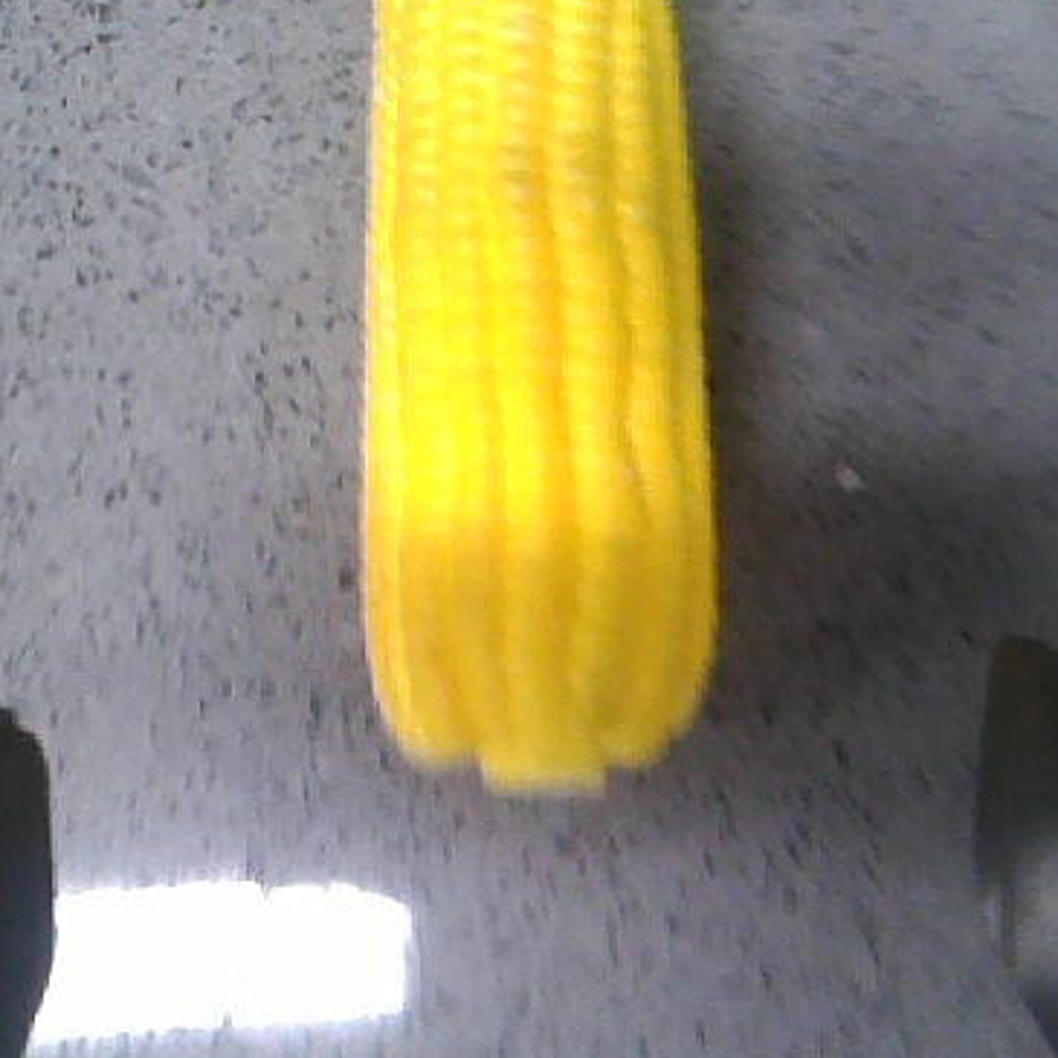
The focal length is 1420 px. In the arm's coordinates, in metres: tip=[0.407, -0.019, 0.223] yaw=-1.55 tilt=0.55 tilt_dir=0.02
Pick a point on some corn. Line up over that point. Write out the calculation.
Corn: pixel (543, 584)
Spot straight below the gripper: (532, 760)
Error right in the picture ≈ 0.002 m
Error up in the picture ≈ 0.022 m
Picture right, in the arm's axes = (cos(yaw), sin(yaw)) = (cos(-1.55), sin(-1.55)) = (0.021, -1.000)
Picture up, in the arm's axes = (-sin(yaw), cos(yaw)) = (1.000, 0.021)
Move = error right · picture right + error up · picture up = 0.002 · (0.021, -1.000) + 0.022 · (1.000, 0.021) = (0.022, -0.002) m
Goal = tip + move = (0.407, -0.019) + (0.022, -0.002) = (0.429, -0.021) m
Length of the move = √(0.022² + (-0.002)²) = 0.022 m
Lined up to begin with (within 0.02 m)? 0.022 ≥ 0.02, so no
